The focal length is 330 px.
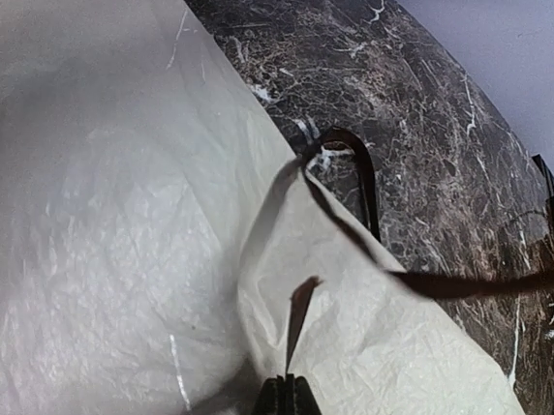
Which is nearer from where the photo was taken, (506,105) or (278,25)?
(278,25)

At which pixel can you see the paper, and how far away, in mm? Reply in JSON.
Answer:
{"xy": [123, 222], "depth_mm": 112}

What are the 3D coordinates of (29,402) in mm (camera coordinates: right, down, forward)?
(-80, 63, 73)

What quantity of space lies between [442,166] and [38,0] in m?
0.30

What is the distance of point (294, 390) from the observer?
80 mm

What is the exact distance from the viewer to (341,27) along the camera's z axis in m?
0.26

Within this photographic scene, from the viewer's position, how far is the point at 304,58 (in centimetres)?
20.8

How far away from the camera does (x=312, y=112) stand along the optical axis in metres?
0.19

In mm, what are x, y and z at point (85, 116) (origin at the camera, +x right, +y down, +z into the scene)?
(-79, -38, 119)

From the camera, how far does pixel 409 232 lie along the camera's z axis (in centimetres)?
18.4

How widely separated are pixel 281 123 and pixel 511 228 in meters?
0.26

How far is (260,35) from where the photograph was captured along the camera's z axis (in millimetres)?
197

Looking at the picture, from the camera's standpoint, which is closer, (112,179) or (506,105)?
(112,179)

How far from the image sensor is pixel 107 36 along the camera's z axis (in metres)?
0.14

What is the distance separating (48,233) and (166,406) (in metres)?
0.07

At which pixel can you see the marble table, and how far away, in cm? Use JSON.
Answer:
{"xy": [413, 87], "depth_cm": 27.7}

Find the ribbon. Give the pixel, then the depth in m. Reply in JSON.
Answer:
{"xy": [441, 284], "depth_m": 0.180}

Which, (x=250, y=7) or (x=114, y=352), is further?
(x=250, y=7)

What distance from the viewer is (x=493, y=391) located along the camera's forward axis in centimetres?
12.8

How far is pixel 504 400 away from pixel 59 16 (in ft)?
1.02
